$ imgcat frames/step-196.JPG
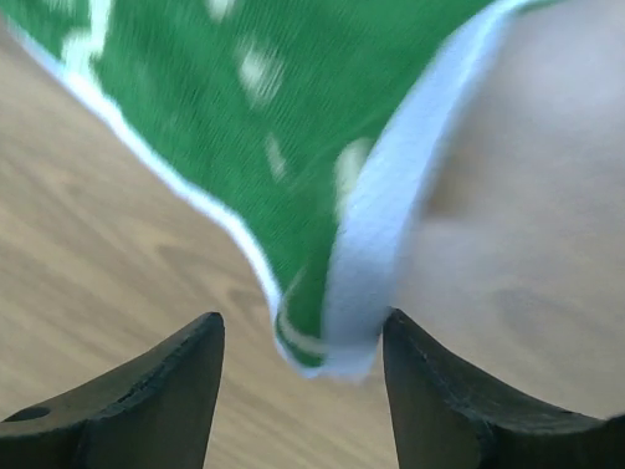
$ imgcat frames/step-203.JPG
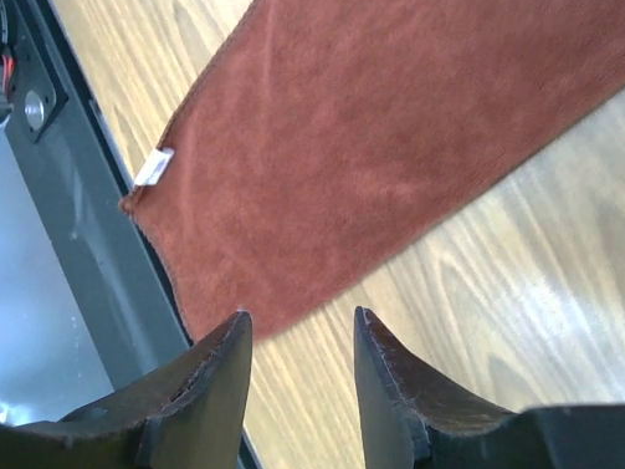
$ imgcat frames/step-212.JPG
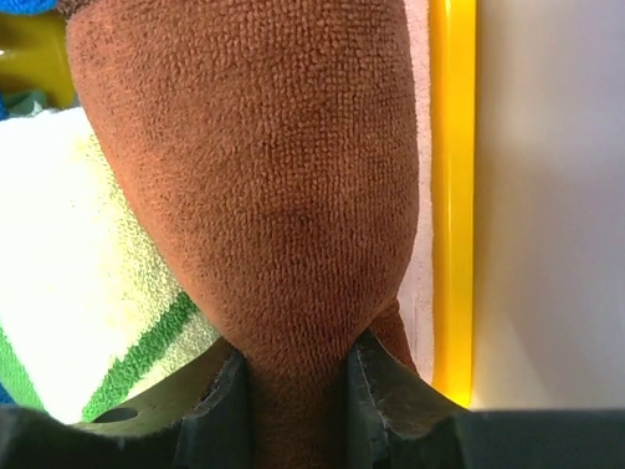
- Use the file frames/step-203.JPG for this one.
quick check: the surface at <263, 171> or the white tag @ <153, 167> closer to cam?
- the surface at <263, 171>
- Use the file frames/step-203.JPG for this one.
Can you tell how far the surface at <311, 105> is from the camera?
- around 0.235 m
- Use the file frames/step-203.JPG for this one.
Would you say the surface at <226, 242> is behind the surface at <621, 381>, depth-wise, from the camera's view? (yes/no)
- yes
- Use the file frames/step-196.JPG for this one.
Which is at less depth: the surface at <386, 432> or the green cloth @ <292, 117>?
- the green cloth @ <292, 117>
